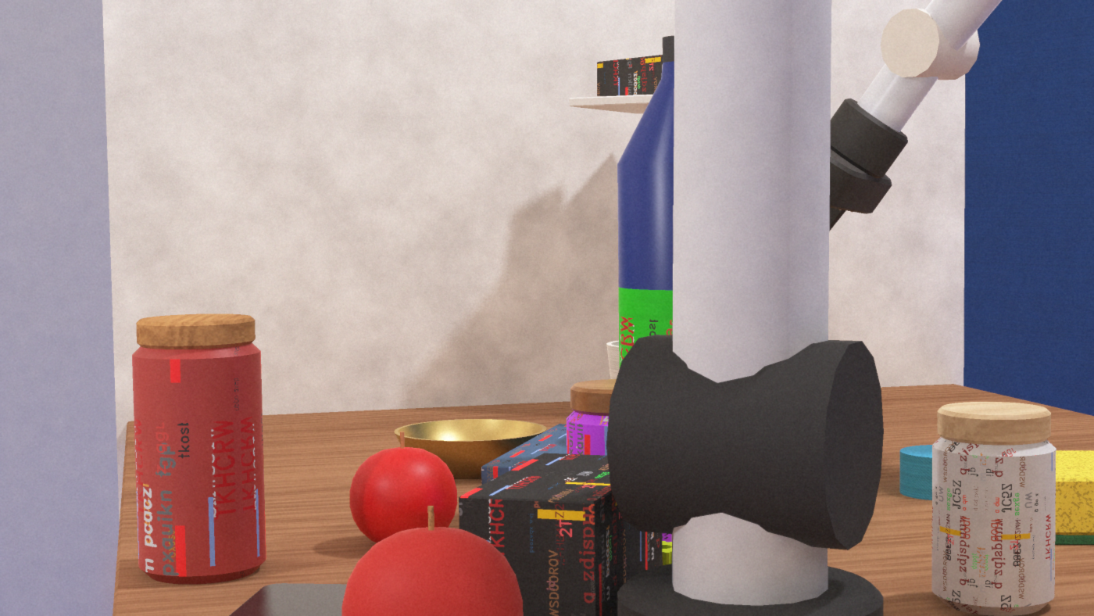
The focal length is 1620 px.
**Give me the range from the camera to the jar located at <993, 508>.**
0.806 meters.

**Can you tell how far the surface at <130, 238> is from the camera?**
1.559 meters.

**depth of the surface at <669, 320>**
0.987 meters.

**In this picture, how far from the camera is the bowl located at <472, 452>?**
1.197 meters.

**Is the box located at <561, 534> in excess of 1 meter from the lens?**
No.

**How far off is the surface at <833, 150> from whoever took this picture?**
1.308 meters.

